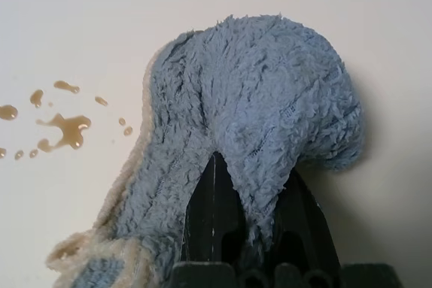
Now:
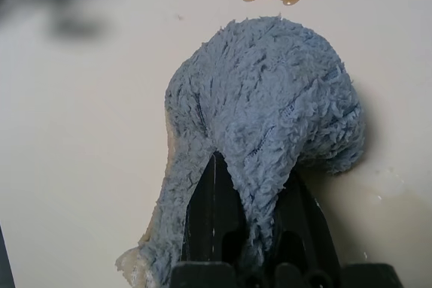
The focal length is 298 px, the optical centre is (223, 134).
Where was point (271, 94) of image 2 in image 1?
moved
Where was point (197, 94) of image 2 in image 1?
moved
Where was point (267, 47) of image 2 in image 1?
moved
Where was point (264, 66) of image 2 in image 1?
moved
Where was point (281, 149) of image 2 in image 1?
moved
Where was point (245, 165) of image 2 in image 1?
moved
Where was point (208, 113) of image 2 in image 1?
moved
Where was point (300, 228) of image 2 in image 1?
on the gripper
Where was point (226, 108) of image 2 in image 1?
moved
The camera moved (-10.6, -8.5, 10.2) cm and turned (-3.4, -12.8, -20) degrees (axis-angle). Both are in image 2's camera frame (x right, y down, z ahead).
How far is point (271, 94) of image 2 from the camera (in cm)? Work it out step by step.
In image 1: it moved, so can't triangulate
Depth ≈ 9.1 cm
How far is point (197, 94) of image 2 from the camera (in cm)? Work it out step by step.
In image 1: it moved, so can't triangulate
Depth ≈ 11.8 cm
